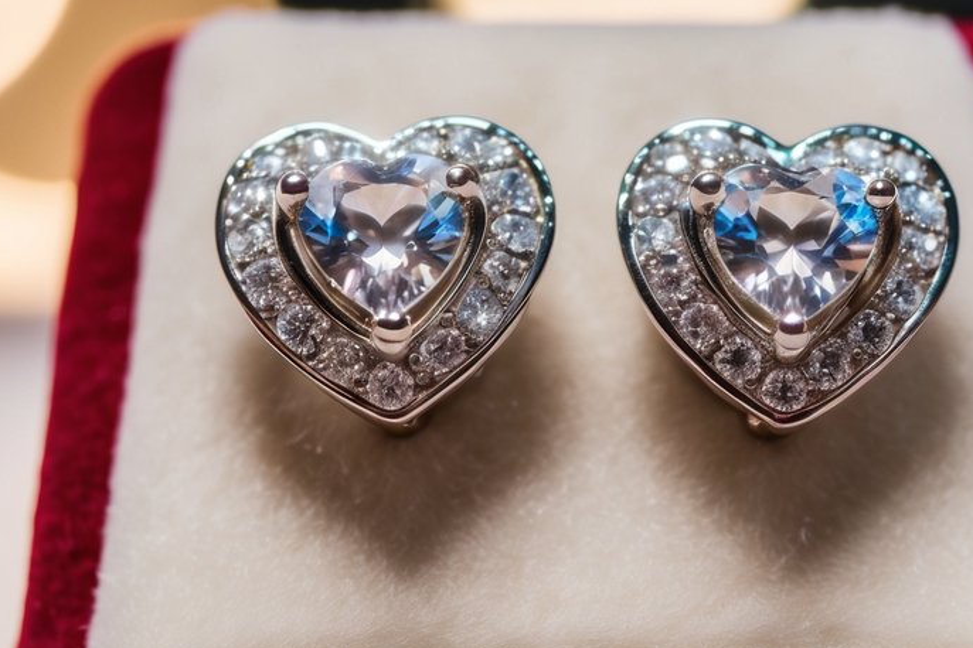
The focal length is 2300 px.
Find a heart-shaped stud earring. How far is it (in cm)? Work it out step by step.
Location: (785, 258)
Endpoints: (619, 236), (946, 272)
Span in pixels = √((946 − 619)² + (272 − 236)²) = 329 px
Actual span ≈ 1.2 cm
Distance from the camera = focal length × actual span ÷ span in pixels = 2300 × 1.2 ÷ 329 = 8.4 cm
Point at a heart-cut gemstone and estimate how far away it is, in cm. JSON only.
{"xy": [381, 229], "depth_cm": 8.3}
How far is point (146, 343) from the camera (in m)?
0.087
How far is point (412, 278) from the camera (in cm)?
8.3
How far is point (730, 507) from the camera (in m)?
0.083
